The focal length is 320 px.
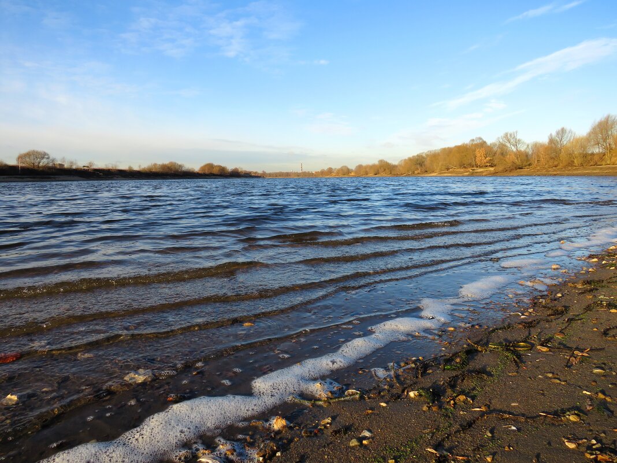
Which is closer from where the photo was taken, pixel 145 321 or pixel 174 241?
pixel 145 321

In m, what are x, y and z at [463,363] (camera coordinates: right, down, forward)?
(1.33, 1.13, 2.77)

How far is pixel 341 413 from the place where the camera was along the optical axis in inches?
85.4

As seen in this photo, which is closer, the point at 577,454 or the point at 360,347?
the point at 577,454

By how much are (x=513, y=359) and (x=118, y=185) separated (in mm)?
52409

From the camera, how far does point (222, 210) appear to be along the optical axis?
15453mm

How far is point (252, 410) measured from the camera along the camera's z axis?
227cm

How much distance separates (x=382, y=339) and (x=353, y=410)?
1.22 m

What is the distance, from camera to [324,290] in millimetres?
4992

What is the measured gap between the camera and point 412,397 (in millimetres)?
2291

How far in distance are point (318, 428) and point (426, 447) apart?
639mm

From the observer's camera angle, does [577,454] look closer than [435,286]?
Yes

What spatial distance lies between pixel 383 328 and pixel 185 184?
174 feet

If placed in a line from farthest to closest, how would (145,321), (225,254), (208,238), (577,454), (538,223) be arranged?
(538,223) > (208,238) > (225,254) > (145,321) > (577,454)

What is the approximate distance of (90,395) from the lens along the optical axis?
2.45m

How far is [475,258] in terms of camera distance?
6.86m

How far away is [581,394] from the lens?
222cm

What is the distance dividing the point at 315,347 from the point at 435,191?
2732 cm

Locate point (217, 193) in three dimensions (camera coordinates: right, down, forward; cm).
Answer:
(-832, -349, 2958)

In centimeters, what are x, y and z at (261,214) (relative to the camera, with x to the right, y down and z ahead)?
(-204, -75, 1398)

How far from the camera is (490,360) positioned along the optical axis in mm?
2811

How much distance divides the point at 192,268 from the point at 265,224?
540 centimetres

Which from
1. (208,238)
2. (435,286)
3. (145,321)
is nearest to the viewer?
(145,321)
